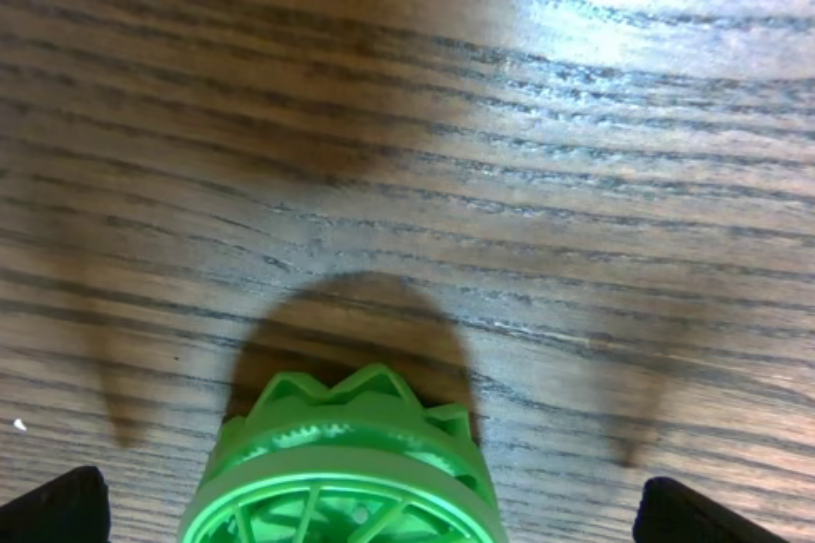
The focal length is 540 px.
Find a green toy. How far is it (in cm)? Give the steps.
Location: (343, 512)
Endpoints: (201, 482), (490, 482)
Apparent span = 490 - 201 = 289 px
Real span ≈ 4.3 cm
Distance from the camera = focal length × real span / apparent span = 540 × 4.3 / 289 = 8.0 cm
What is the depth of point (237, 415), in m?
0.10
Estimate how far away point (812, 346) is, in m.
0.09
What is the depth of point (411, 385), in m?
0.09
